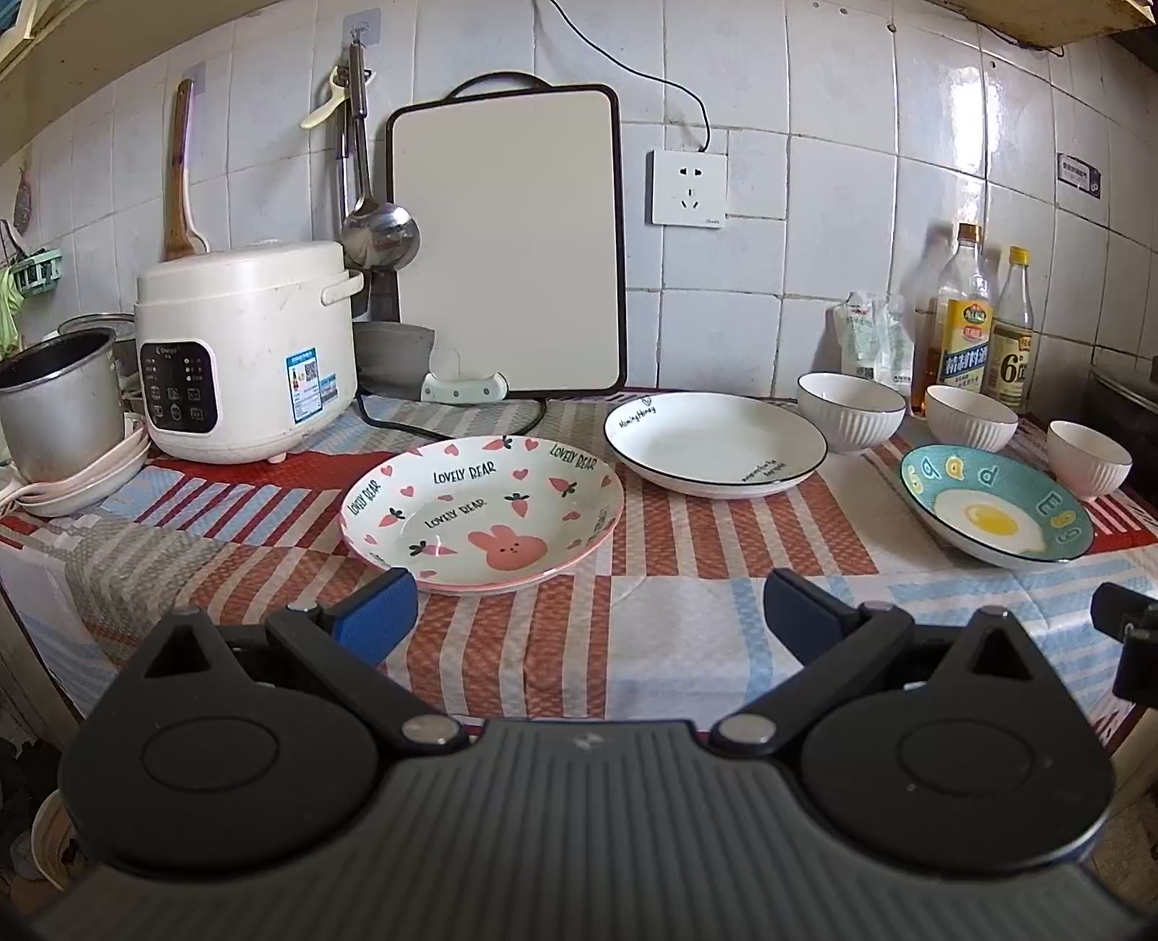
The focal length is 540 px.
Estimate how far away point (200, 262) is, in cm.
38.1
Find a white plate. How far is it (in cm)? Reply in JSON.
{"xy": [717, 446], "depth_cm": 50.9}
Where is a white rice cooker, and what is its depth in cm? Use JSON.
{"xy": [243, 338], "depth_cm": 40.9}
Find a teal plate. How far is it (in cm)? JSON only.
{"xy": [1003, 511], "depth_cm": 37.6}
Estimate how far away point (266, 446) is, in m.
0.45
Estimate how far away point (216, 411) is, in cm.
41.3
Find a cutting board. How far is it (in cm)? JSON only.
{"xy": [508, 184], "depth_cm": 56.2}
